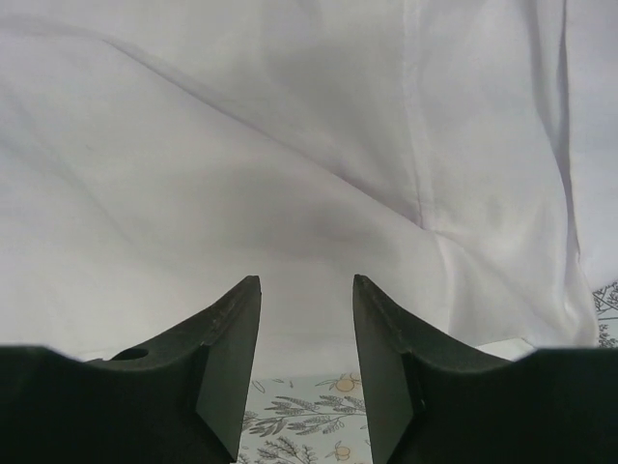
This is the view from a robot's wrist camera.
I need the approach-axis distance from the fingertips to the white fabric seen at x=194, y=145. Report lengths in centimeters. roughly 7.2 centimeters
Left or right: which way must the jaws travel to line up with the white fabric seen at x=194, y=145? left
